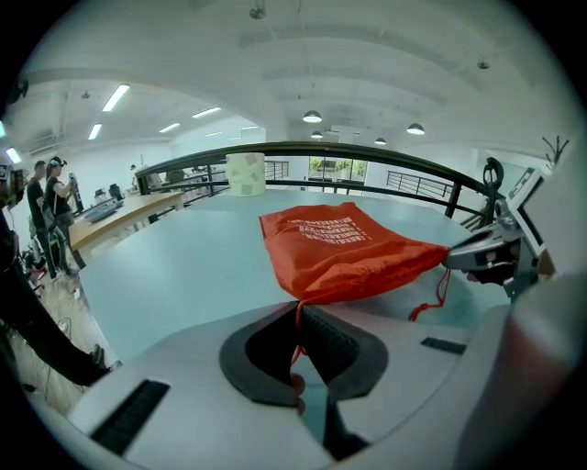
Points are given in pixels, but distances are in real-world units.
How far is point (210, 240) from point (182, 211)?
290mm

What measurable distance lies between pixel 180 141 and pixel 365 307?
7231 mm

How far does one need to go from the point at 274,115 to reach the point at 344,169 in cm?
372.9

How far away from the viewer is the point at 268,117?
11.815 feet

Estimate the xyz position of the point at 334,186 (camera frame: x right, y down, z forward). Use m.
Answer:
(0.230, -0.270, 0.779)

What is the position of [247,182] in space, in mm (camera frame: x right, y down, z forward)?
(-204, -214, 551)

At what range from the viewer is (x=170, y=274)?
0.165 meters

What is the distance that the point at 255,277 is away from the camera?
0.178 meters

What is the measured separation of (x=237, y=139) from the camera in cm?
426.4

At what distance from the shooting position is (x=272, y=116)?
375.0cm

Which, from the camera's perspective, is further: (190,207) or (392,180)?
(392,180)

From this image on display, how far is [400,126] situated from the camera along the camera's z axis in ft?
11.841

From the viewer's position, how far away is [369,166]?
535.9cm

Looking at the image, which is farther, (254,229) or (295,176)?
(295,176)

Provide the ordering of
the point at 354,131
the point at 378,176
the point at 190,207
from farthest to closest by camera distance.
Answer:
the point at 378,176 → the point at 354,131 → the point at 190,207

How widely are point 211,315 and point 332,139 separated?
6.687 meters

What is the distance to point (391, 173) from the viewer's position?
4.969 m

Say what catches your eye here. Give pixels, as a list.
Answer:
- red drawstring (298,315)
